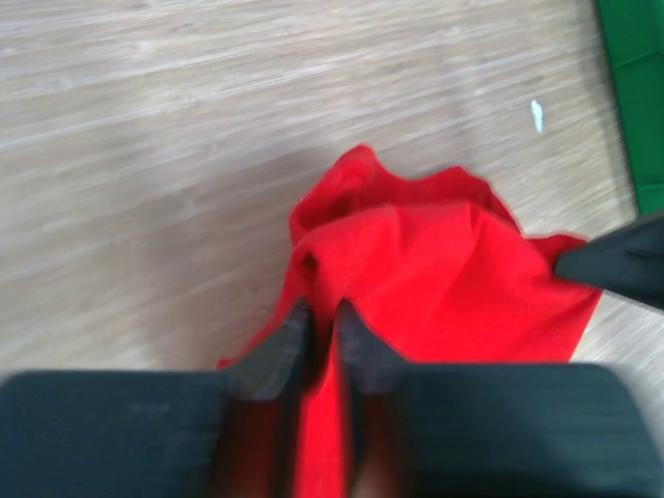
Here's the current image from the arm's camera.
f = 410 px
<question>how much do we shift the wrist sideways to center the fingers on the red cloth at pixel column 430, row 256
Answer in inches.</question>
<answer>About 2.0 in to the right.</answer>
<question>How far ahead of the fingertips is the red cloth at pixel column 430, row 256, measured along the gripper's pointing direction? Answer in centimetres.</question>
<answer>Still 4.3 cm.</answer>
